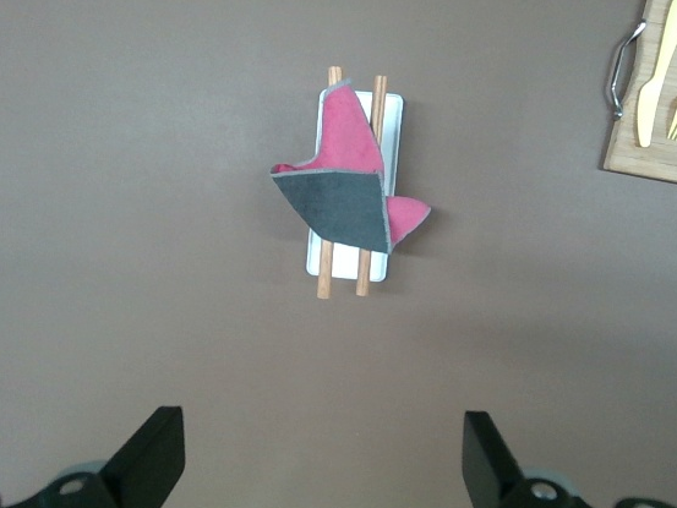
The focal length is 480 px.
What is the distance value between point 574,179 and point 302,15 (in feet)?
1.33

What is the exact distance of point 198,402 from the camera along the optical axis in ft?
2.26

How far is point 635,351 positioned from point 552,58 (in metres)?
0.40

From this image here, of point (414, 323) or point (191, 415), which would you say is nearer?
point (414, 323)

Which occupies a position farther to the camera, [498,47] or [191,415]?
[191,415]

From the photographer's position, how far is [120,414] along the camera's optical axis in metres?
0.71

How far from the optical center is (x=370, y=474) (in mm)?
679

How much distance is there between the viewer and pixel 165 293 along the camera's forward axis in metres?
0.67

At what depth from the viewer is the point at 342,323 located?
653 mm

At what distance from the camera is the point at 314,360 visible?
0.66m

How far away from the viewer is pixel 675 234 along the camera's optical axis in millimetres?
591

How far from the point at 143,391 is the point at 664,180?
764 millimetres

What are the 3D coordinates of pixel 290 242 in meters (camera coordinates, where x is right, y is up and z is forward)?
(-0.064, 0.015, 0.645)

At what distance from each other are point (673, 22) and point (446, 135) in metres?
0.29

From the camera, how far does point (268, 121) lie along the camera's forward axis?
626 millimetres

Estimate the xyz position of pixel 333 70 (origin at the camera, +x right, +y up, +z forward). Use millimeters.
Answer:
(-5, 186, 480)

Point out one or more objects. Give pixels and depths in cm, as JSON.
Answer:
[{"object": "cloth", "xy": [345, 192], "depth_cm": 49.5}]

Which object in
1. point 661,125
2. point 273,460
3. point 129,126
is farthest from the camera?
point 273,460
